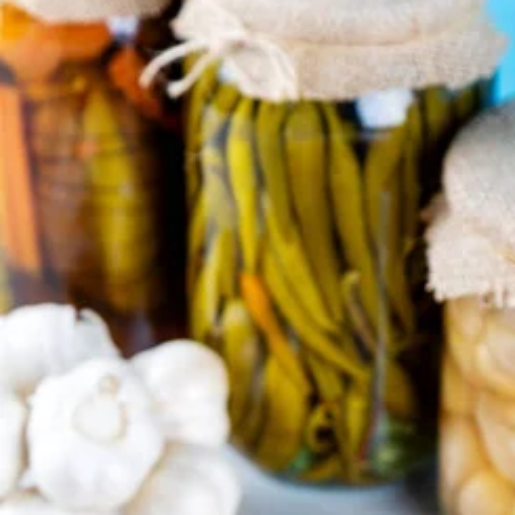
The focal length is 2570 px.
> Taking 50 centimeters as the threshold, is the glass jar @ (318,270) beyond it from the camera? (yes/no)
Yes.
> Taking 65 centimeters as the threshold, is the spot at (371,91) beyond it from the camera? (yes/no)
Yes.
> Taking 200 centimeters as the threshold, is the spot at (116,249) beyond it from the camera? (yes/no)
No.
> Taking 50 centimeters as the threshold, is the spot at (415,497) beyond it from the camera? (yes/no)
Yes.
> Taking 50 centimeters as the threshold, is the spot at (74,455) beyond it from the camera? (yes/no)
Yes.
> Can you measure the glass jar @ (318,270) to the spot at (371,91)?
Approx. 0.072 meters.
